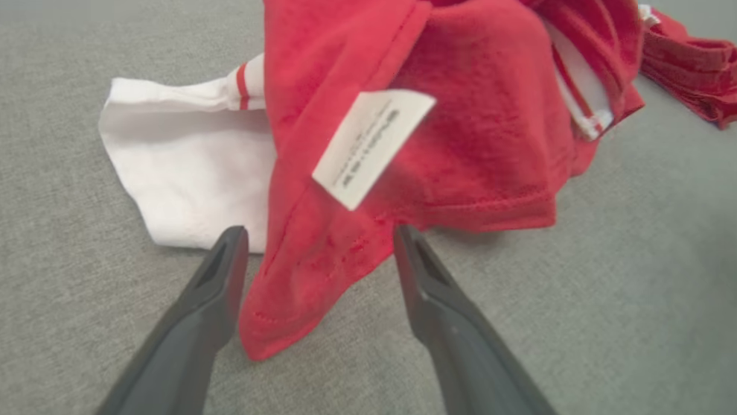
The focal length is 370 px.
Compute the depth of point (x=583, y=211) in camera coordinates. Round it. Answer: approximately 23 centimetres
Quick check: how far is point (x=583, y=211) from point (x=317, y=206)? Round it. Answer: approximately 19 centimetres
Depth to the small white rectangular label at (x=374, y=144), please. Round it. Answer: approximately 9 centimetres
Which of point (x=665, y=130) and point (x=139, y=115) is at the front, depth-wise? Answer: point (x=139, y=115)
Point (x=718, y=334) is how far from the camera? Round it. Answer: approximately 21 centimetres
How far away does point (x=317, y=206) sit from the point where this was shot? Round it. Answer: approximately 10 centimetres
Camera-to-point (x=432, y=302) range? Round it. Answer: approximately 8 centimetres
